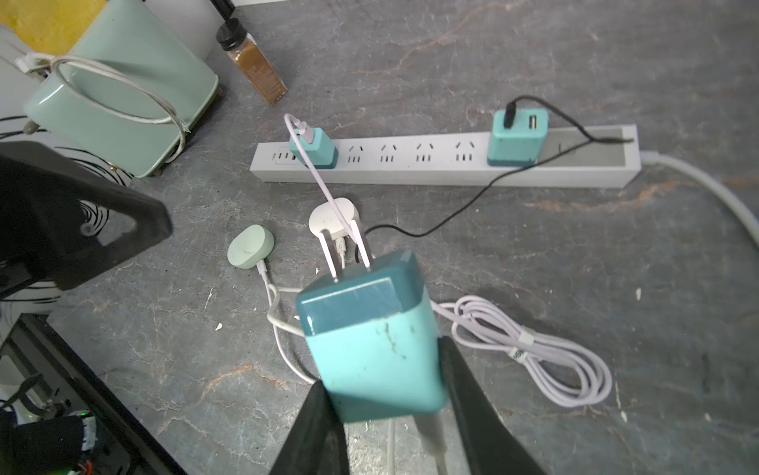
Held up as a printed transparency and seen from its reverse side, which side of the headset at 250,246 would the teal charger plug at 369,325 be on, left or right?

left

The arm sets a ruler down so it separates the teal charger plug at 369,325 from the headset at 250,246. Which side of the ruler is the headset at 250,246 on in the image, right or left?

left

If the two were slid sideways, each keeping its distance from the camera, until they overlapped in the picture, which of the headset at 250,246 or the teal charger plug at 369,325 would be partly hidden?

the headset

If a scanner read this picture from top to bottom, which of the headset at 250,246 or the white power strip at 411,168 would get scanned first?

the white power strip

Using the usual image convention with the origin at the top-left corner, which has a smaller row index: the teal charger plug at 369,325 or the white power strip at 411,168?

the white power strip

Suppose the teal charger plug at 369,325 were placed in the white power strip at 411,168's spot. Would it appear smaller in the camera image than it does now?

yes

